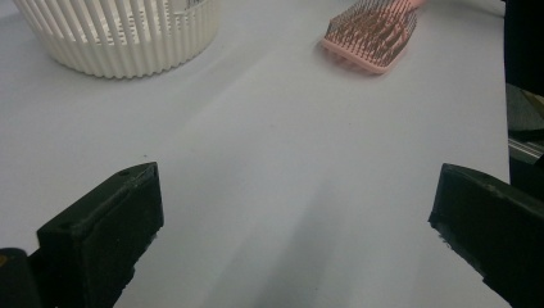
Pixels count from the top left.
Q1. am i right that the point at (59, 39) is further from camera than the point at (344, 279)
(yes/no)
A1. yes

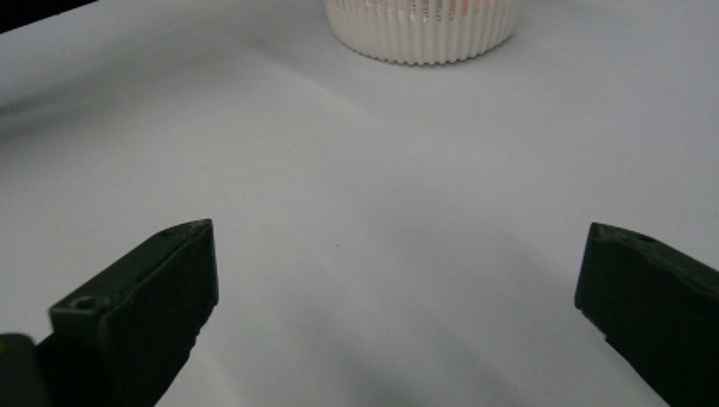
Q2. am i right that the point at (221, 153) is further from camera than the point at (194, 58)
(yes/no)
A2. no

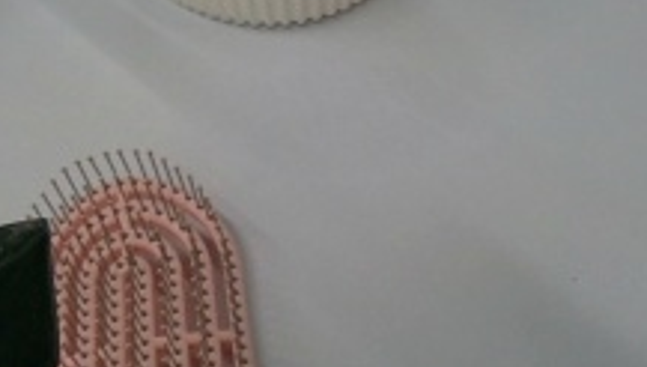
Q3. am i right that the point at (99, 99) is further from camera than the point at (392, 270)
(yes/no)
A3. yes

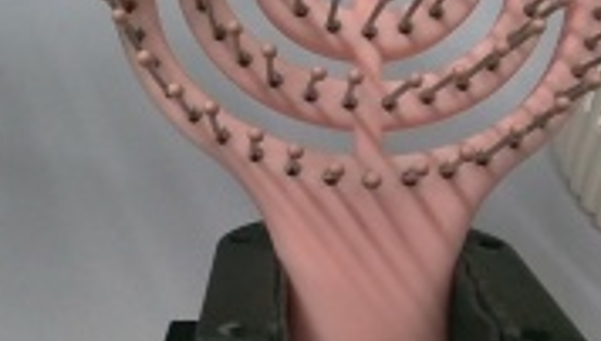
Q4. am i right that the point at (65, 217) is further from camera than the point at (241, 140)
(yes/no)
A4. yes

